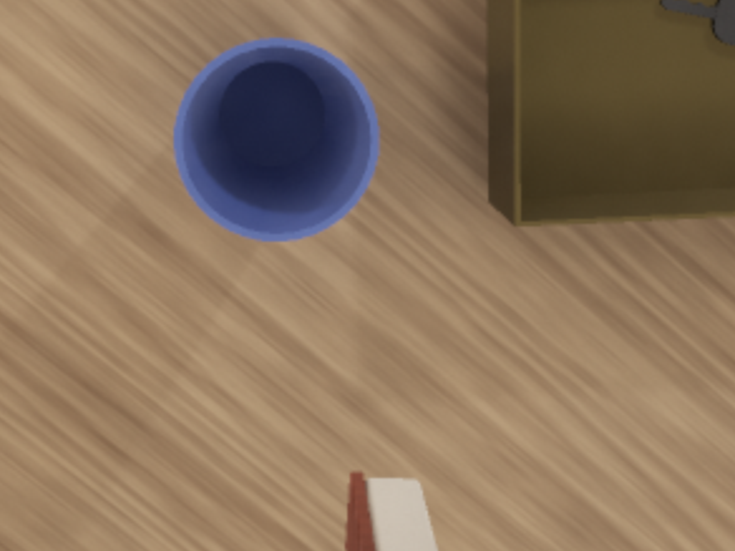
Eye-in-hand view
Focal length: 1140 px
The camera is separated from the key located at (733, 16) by 490 mm.
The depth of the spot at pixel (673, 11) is 490 mm.
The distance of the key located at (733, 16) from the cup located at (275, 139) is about 202 mm.
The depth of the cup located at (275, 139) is 486 mm.
